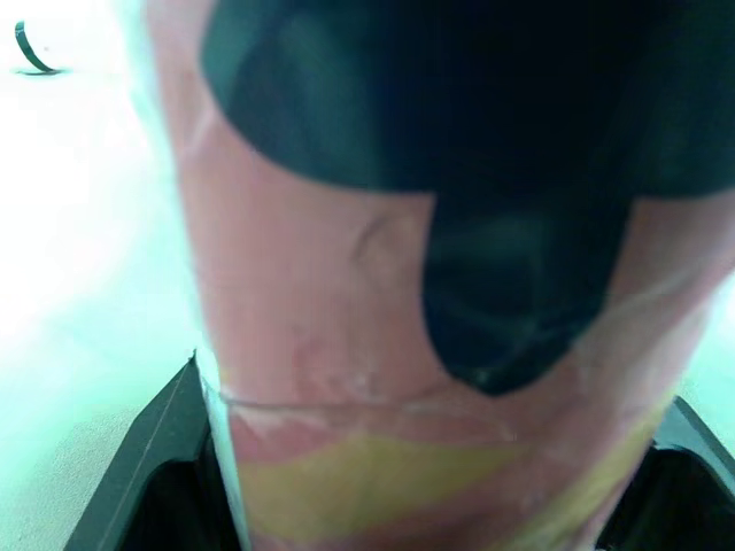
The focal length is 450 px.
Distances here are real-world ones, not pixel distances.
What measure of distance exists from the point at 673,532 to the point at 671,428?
0.56 inches

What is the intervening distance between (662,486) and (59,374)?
4.58 inches

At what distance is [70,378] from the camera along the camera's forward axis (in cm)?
9.9

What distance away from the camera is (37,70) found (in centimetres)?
24.6

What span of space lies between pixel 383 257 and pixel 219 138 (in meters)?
0.02

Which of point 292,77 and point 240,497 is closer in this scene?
point 292,77

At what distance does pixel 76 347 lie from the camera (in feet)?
0.35

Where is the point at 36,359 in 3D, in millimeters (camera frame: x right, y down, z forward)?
(-76, 20, 102)

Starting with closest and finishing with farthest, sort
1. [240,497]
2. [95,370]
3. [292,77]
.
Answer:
[292,77]
[240,497]
[95,370]

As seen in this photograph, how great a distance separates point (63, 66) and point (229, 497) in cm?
26.8

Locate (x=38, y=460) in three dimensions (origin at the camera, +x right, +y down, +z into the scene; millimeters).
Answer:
(-63, 35, 85)

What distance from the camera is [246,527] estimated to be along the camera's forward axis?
0.217 ft

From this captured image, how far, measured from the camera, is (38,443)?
0.09 meters

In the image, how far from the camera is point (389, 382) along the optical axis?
2.22 inches

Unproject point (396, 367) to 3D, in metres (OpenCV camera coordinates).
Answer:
(0.003, 0.011, 0.056)

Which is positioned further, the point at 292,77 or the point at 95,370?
the point at 95,370

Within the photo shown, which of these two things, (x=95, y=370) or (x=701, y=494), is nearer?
(x=701, y=494)

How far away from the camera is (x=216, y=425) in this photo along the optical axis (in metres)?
0.07

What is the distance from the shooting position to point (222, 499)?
0.07m

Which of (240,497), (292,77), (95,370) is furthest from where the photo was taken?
(95,370)

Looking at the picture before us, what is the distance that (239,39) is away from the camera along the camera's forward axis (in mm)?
48

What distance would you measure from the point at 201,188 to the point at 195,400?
0.108 feet

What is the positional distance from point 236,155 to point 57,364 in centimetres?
8.2
